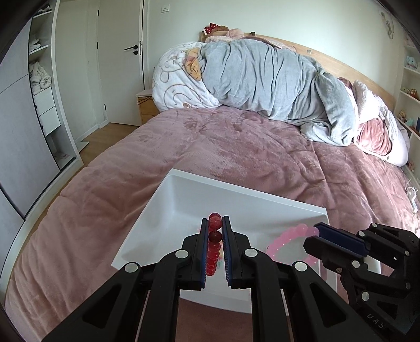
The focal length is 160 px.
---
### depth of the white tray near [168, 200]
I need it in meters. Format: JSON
{"result_m": 0.283}

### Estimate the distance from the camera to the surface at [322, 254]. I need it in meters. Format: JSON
{"result_m": 0.090}

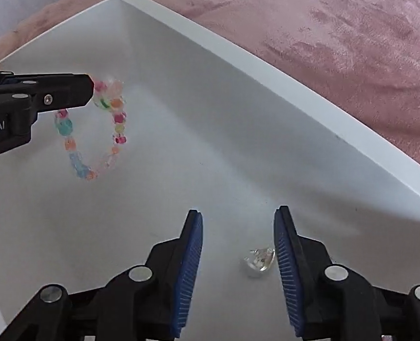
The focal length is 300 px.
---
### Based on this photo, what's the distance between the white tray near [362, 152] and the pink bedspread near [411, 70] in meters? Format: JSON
{"result_m": 0.256}

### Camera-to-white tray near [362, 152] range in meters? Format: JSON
{"result_m": 0.113}

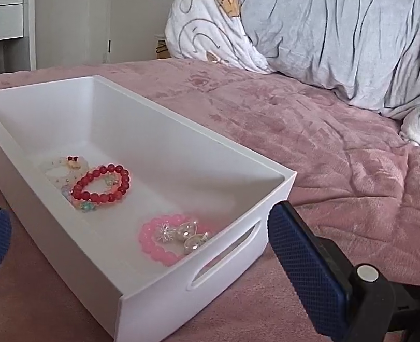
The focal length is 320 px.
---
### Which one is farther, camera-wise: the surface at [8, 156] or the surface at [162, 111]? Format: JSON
{"result": "surface at [162, 111]"}

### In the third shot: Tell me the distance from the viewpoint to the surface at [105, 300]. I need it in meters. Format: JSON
{"result_m": 0.165}

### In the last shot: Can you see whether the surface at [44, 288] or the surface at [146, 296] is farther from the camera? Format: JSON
{"result": "surface at [44, 288]"}

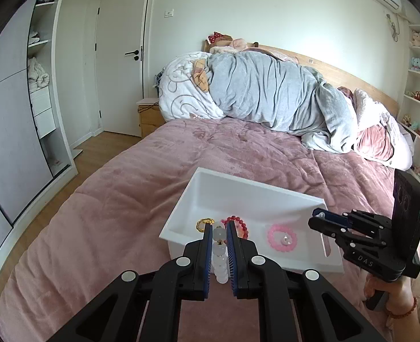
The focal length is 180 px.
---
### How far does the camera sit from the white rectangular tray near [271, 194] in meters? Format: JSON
{"result_m": 0.341}

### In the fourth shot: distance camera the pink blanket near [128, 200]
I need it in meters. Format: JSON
{"result_m": 0.359}

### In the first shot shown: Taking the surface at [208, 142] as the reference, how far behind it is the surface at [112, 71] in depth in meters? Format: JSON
{"result_m": 0.918}

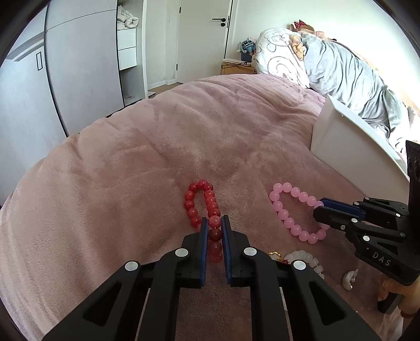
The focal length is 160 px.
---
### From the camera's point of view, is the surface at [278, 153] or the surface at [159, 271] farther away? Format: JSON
{"result": "surface at [278, 153]"}

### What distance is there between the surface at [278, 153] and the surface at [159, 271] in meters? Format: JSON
{"result_m": 0.214}

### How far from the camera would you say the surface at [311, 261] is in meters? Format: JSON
{"result_m": 0.126}

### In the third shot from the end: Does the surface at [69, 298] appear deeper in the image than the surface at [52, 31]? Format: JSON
{"result": false}

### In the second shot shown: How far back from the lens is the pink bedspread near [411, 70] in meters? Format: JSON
{"result_m": 0.274}

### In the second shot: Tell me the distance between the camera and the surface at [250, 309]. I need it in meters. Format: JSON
{"result_m": 0.173}

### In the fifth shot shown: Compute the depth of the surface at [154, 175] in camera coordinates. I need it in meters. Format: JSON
{"result_m": 0.156}

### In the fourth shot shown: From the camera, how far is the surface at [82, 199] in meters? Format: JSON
{"result_m": 0.330}

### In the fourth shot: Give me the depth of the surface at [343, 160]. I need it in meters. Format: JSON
{"result_m": 0.656}

